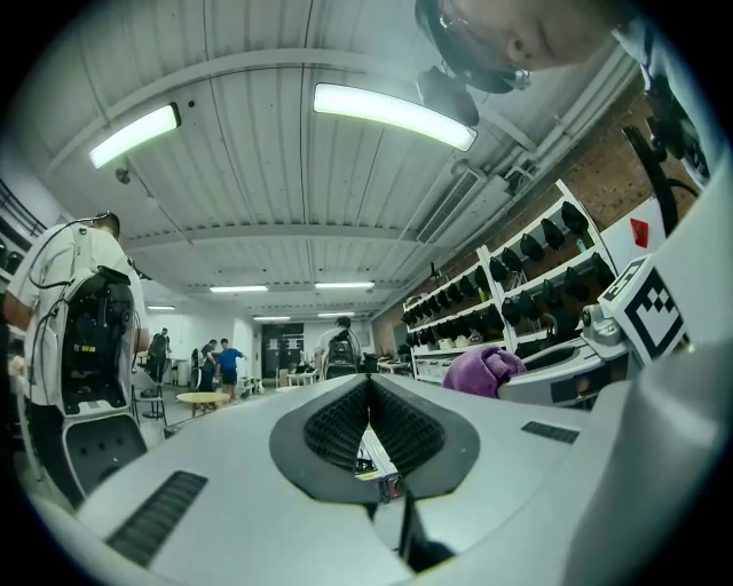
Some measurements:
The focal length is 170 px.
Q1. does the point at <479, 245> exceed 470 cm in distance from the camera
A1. no

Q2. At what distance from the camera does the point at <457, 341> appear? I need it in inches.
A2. 83.2 in

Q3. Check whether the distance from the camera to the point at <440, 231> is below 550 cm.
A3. yes

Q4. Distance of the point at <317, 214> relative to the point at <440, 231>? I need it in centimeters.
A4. 181.1 cm

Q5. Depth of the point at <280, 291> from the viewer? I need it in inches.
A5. 157.5 in

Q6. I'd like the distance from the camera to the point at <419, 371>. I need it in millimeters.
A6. 2928 mm

